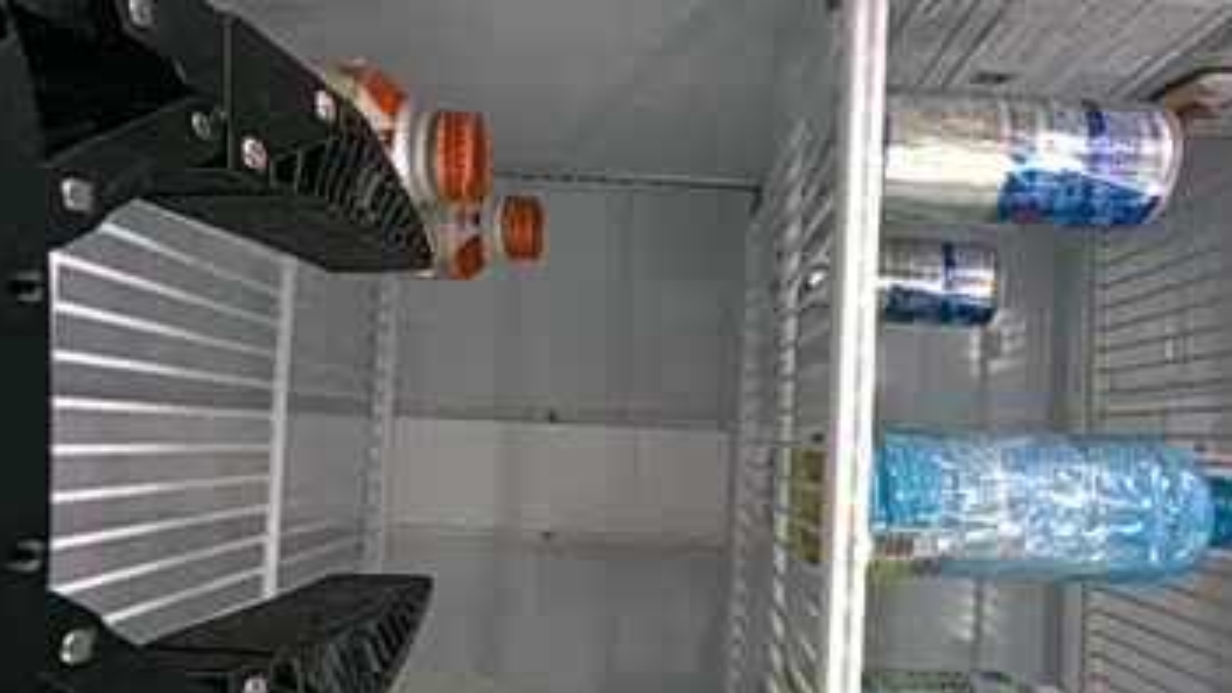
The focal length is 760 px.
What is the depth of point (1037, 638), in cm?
62.3
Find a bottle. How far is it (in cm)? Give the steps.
Location: (1100, 509)
Edges: (1080, 575), (1082, 438)
Span in the image = √((1082 − 1080)² + (575 − 438)²) = 137 px
Actual span ≈ 5.7 cm
Distance from the camera = focal length × actual span / span in the image = 760 × 5.7 / 137 = 31.6 cm
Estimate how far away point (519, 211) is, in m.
0.45
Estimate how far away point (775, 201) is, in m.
0.48
